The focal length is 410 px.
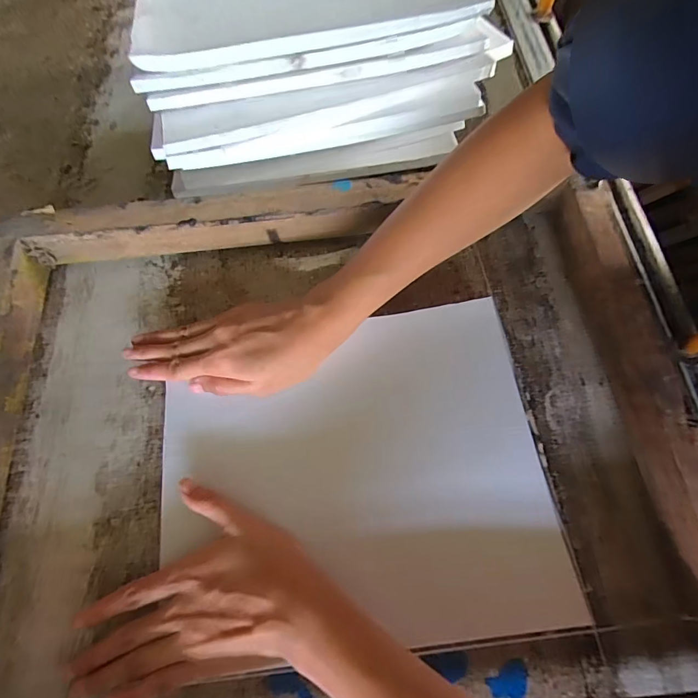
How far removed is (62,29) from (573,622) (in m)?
0.80

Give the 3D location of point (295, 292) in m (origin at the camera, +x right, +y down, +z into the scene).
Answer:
(-0.048, -0.051, 0.369)

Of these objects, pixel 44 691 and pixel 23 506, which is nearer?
pixel 44 691

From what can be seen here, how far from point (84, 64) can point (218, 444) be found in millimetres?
504

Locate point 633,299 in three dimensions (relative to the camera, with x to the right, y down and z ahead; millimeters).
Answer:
(203, -35, 295)

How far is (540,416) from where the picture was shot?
31.7 centimetres

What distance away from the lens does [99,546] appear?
0.968 feet

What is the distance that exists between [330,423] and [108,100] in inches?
18.00

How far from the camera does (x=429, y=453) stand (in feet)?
0.98

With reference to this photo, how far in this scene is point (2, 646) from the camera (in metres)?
0.27

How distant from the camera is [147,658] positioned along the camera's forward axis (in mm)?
249

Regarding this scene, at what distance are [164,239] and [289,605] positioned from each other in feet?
0.97

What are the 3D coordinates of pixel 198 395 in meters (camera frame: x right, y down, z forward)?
(-0.115, 0.035, 0.316)

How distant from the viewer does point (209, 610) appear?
0.24 meters

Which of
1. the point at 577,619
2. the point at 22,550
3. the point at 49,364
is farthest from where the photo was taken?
the point at 49,364

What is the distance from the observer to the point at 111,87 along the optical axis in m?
0.48

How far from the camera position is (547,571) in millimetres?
267

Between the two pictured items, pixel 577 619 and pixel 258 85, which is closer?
pixel 577 619

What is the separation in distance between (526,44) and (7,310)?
0.56 m

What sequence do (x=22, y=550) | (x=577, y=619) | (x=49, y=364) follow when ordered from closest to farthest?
(x=577, y=619) → (x=22, y=550) → (x=49, y=364)

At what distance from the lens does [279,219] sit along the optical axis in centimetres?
34.3

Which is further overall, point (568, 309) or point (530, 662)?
point (568, 309)

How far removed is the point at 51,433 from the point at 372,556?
0.869ft
